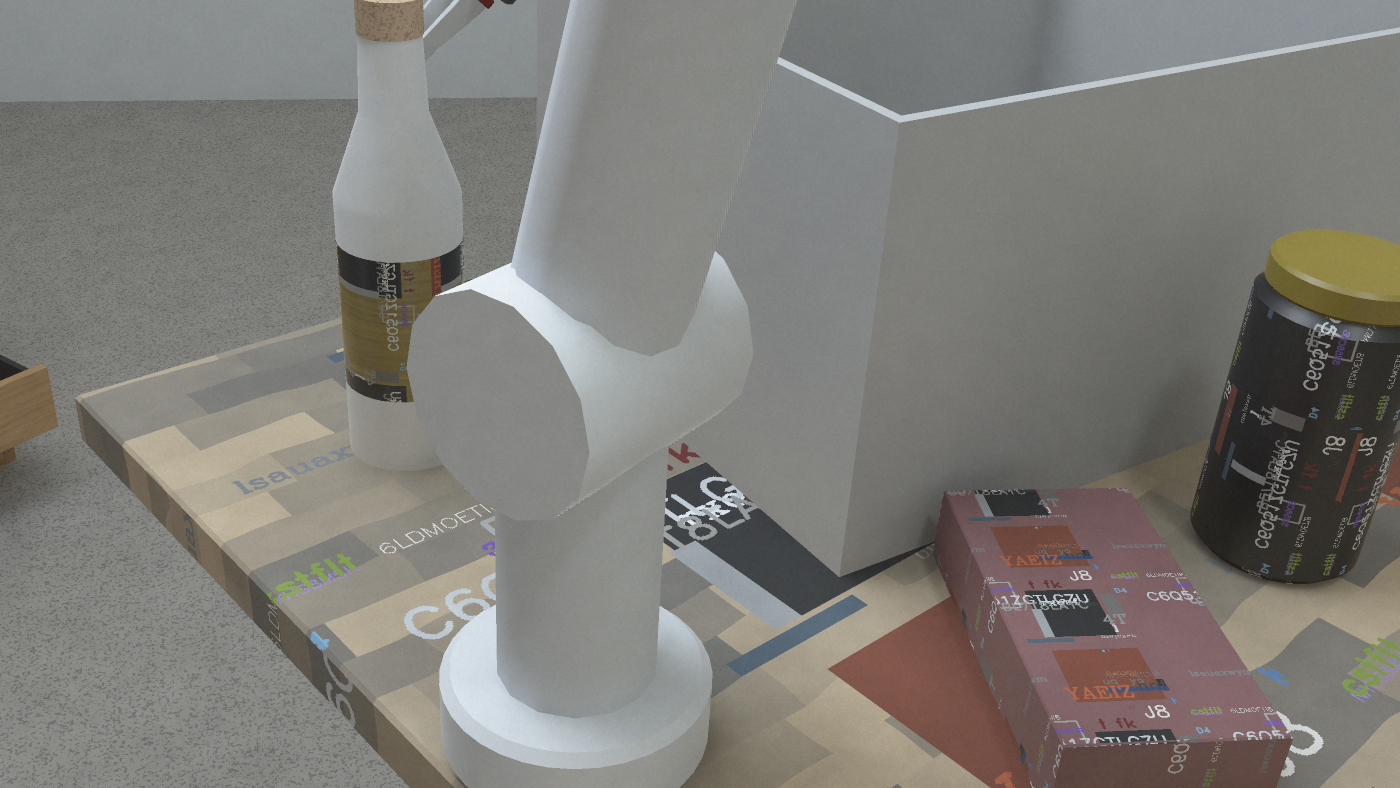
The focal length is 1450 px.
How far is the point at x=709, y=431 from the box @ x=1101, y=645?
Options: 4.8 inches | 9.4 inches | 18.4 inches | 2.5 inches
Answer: 9.4 inches
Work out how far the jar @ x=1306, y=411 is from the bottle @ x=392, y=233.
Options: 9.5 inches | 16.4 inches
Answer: 16.4 inches
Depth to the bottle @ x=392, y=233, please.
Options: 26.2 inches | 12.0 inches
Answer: 26.2 inches
